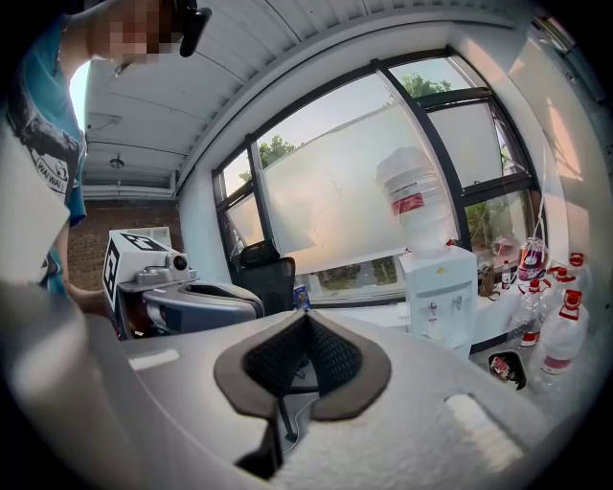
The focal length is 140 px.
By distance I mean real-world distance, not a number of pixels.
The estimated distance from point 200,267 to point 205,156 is 1.63 meters.
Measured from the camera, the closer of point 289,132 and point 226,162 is point 289,132.
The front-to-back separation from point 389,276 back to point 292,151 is 0.20 meters.
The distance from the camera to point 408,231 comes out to 0.53 meters.
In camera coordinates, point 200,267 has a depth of 1.93 meters.
